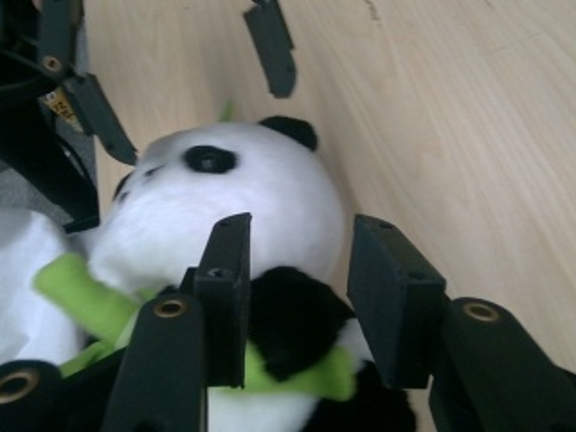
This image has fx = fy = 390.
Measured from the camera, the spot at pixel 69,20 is 145 mm away.
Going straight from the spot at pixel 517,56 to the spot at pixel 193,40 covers 269 mm.
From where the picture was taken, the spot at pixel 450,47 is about 308 mm away.
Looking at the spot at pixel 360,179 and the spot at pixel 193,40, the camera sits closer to the spot at pixel 360,179.
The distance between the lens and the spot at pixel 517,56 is 295 mm.
